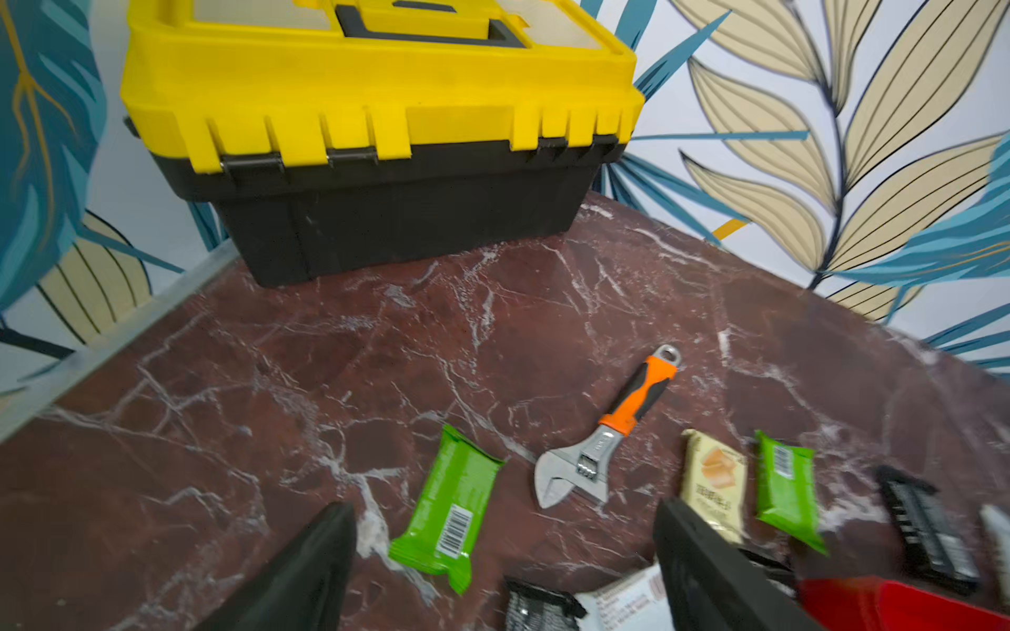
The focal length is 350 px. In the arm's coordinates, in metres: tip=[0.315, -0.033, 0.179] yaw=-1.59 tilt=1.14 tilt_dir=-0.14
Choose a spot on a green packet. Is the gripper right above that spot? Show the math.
Green packet: at (448, 514)
Spot straight below the gripper: (435, 565)
Offset right in the picture ≈ 0.005 m
Offset up in the picture ≈ 0.026 m
Picture right, in the arm's axes = (cos(yaw), sin(yaw)) = (cos(-1.59), sin(-1.59)) = (-0.019, -1.000)
Picture up, in the arm's axes = (-sin(yaw), cos(yaw)) = (1.000, -0.019)
Move = offset right × picture right + offset up × picture up = 0.005 × (-0.019, -1.000) + 0.026 × (1.000, -0.019) = (0.026, -0.005) m
Goal = tip + move = (0.315, -0.033) + (0.026, -0.005) = (0.341, -0.038) m
Length of the move = √(0.026² + (-0.005)²) = 0.026 m
Lined up (within 0.02 m)? 0.026 ≥ 0.02, so no
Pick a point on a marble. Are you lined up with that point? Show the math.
Marble: at (383, 355)
Spot straight below the gripper: (435, 565)
Offset right in the picture ≈ -0.059 m
Offset up in the picture ≈ 0.138 m
Picture right, in the arm's axes = (cos(yaw), sin(yaw)) = (cos(-1.59), sin(-1.59)) = (-0.019, -1.000)
Picture up, in the arm's axes = (-sin(yaw), cos(yaw)) = (1.000, -0.019)
Move = offset right × picture right + offset up × picture up = -0.059 × (-0.019, -1.000) + 0.138 × (1.000, -0.019) = (0.139, 0.056) m
Goal = tip + move = (0.315, -0.033) + (0.139, 0.056) = (0.454, 0.023) m
Length of the move = √(0.139² + 0.056²) = 0.150 m
Lined up (within 0.02 m)? 0.150 ≥ 0.02, so no
